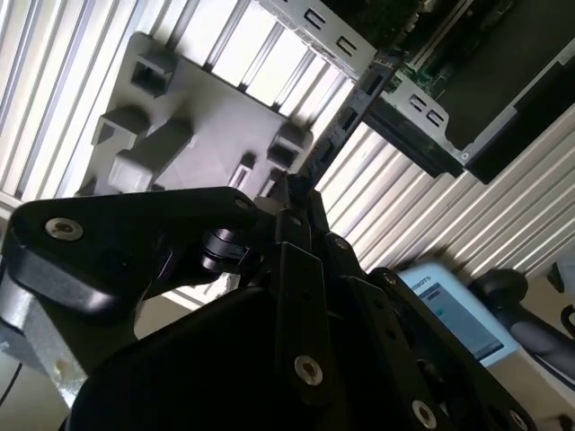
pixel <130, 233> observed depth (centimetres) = 7.8
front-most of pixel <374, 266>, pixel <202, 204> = pixel <202, 204>
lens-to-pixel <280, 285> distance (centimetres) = 8.2
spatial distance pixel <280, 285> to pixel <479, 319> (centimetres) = 48.0
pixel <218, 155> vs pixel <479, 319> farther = pixel <479, 319>
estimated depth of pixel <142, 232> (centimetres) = 8.0
